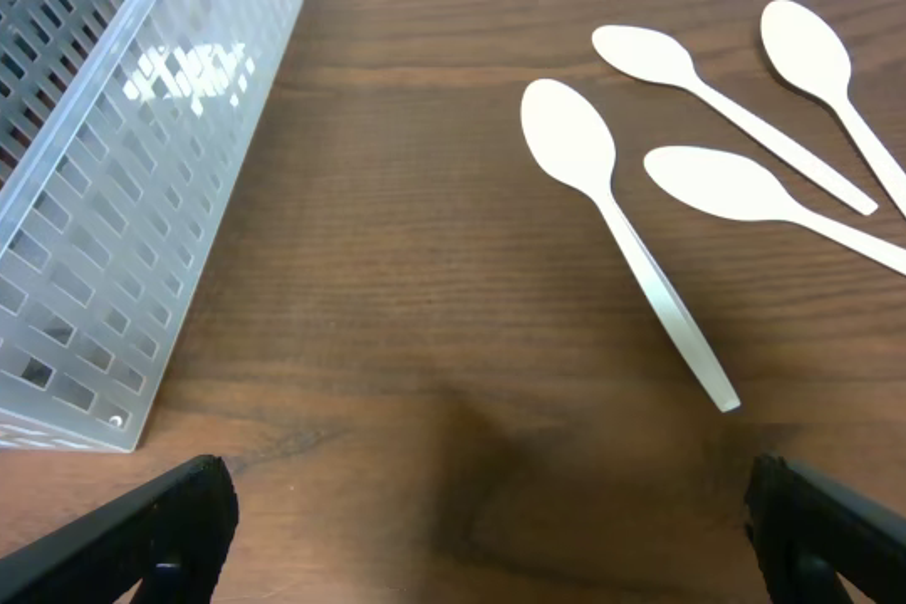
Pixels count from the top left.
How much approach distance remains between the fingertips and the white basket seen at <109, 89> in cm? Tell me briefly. About 11.7 cm, forward only.
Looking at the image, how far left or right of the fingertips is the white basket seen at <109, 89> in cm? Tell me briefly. My estimate is 12.2 cm left.
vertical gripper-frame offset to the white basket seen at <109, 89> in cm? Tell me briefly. Move 6.0 cm up.
